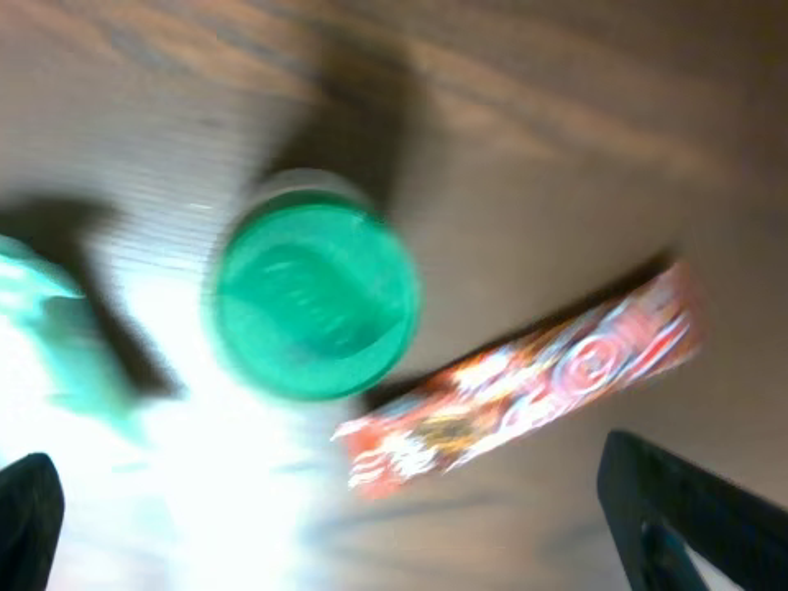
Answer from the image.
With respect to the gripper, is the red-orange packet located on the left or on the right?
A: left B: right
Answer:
B
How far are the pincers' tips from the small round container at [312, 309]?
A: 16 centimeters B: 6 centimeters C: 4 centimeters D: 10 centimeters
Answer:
B
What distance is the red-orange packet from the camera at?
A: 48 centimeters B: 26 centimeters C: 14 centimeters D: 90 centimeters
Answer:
B
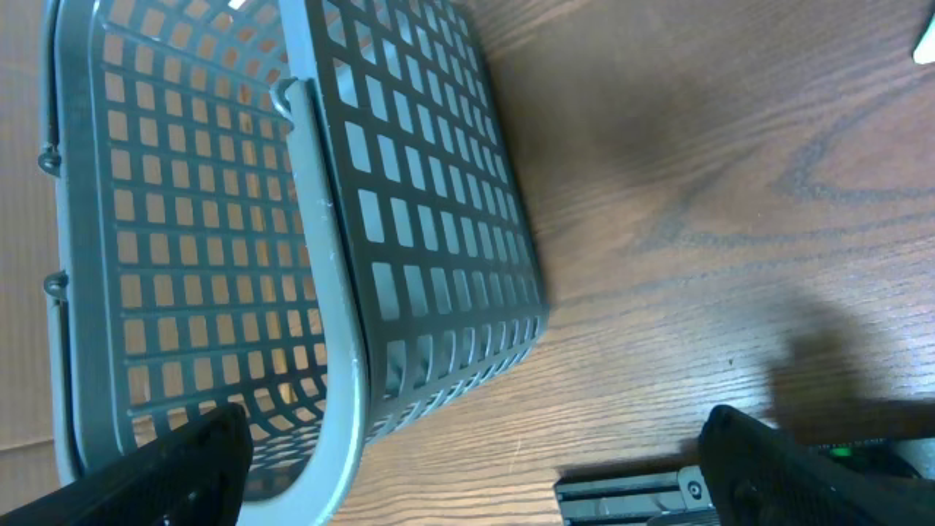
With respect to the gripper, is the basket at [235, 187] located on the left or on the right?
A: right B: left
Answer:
B
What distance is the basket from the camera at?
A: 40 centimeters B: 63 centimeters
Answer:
A
